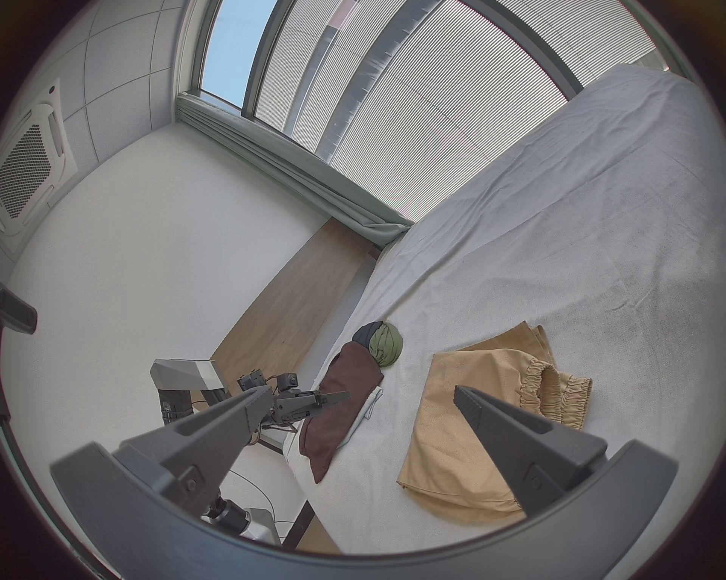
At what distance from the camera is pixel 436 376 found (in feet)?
1.052

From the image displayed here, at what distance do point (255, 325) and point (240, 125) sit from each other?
1452 mm

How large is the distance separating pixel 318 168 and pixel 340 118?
362mm

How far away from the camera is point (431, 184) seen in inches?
42.80

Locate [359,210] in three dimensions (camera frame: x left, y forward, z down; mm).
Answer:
(20, 1300, -553)

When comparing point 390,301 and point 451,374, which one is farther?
point 390,301

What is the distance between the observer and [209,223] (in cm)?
100.7

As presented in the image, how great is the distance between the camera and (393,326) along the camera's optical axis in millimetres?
624

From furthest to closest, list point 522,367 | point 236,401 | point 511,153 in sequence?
point 511,153
point 522,367
point 236,401

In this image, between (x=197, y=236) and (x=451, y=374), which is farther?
(x=197, y=236)

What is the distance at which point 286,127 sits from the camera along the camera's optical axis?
1136 millimetres

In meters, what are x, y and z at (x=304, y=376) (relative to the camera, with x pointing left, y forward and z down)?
(0.300, 0.954, 0.449)

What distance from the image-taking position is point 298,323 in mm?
1037

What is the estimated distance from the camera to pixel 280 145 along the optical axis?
3.623ft

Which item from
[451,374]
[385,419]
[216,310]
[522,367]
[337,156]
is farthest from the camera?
[337,156]

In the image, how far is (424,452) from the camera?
0.707ft

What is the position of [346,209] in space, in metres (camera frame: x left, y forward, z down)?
(0.112, 1.301, -0.566)

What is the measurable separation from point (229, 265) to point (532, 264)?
128.9cm

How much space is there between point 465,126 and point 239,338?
1616 mm

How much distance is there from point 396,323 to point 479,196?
60.2cm

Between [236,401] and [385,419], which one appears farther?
[385,419]

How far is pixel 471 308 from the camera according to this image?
0.386m

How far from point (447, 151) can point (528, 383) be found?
47.36 inches
